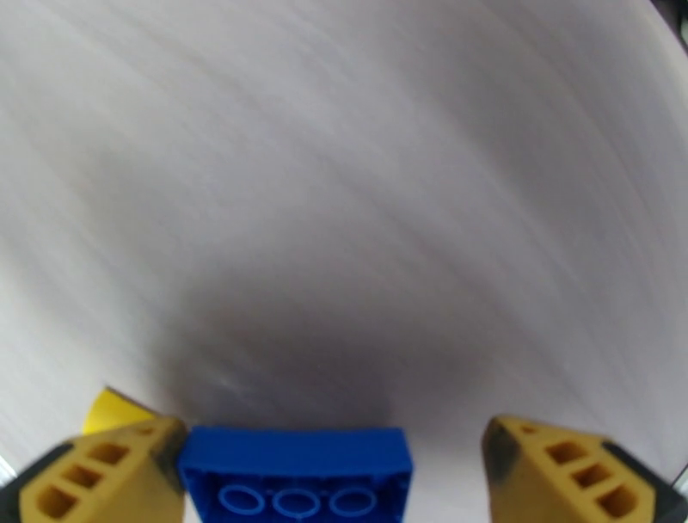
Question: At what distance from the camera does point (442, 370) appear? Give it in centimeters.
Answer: about 9.9 centimeters

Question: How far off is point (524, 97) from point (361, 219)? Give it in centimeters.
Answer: about 5.9 centimeters

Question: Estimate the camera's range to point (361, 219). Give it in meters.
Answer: about 0.088 meters

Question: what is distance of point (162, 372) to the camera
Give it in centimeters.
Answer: about 9.5 centimeters

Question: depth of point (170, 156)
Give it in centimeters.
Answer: about 8.2 centimeters

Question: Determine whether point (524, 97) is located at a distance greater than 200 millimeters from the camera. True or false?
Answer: false

